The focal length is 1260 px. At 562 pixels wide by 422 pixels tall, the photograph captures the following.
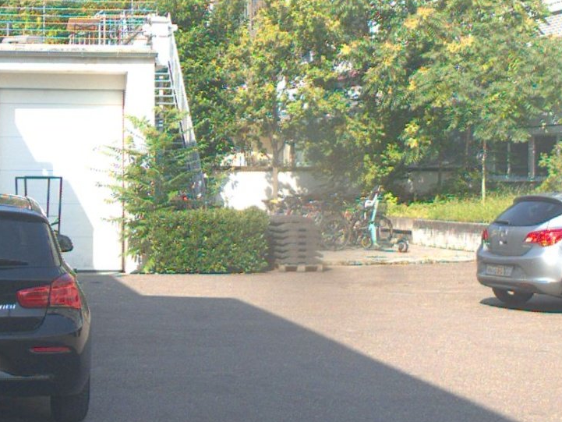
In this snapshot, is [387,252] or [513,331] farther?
[387,252]

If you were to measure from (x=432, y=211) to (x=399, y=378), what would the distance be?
19793mm

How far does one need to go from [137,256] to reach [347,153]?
11.0m

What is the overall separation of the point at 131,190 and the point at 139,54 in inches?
96.7

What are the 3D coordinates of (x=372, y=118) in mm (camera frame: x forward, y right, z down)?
(32360, 2337, -2242)

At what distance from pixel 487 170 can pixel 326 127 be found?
4.44 m

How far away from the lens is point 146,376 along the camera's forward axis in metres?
10.1

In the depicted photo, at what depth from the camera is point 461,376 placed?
1047 cm

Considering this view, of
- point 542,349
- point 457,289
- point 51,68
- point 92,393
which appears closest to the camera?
point 92,393

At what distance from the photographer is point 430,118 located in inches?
1237

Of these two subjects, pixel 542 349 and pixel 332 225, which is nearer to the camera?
pixel 542 349

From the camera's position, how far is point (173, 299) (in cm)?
1682

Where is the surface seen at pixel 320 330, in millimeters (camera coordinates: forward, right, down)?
(13463, 416, 1200)

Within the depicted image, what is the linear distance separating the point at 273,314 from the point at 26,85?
10555 mm

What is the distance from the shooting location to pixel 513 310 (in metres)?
16.1

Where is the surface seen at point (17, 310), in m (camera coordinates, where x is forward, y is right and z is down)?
(7.47, -1.58, 0.57)

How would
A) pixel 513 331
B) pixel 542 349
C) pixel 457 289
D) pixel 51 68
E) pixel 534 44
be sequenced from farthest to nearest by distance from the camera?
pixel 534 44
pixel 51 68
pixel 457 289
pixel 513 331
pixel 542 349

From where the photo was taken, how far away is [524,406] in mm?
9134

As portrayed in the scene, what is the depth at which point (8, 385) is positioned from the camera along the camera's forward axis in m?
7.38

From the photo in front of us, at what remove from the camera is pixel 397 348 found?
12.2 m

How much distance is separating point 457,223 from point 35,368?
2091 cm

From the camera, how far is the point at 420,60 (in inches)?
1314

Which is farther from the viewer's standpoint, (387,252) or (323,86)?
(323,86)
